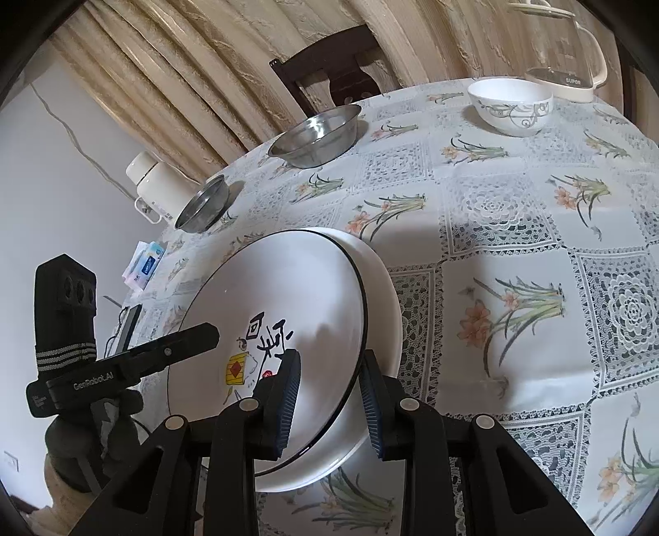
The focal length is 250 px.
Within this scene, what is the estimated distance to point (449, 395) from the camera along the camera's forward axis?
12.4 cm

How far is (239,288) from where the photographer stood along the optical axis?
208 mm

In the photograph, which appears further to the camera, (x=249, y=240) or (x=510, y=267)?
(x=249, y=240)

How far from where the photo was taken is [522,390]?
0.10m

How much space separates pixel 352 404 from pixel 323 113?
0.45m

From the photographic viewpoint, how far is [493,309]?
0.14 meters

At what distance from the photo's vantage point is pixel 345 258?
0.486ft

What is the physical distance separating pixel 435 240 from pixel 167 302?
422 millimetres

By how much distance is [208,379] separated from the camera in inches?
7.14

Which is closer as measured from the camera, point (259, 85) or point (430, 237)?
point (430, 237)

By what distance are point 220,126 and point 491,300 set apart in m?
1.04

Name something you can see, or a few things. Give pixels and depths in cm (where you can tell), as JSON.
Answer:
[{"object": "glass kettle", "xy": [564, 62]}, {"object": "white flask", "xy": [154, 181], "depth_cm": 49.9}, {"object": "tissue pack", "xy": [146, 264], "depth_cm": 51.6}, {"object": "white patterned bowl", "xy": [511, 105]}, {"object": "phone", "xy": [127, 325], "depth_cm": 44.9}]

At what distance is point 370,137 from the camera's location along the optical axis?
338 mm

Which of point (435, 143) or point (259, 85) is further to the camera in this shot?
point (259, 85)

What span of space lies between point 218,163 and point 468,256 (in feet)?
3.63

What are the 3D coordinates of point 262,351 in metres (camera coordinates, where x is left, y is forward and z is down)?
(0.050, 0.177, 0.045)

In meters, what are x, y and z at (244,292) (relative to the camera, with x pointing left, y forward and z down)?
(0.074, 0.206, 0.002)

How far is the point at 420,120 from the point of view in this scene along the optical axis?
30.6cm
